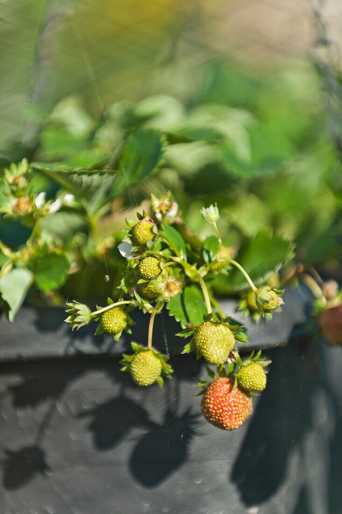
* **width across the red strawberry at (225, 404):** 2.4 centimetres
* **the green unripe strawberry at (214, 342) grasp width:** 2.0 centimetres
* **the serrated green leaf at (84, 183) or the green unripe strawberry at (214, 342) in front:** the green unripe strawberry
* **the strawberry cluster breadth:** 8.8 centimetres
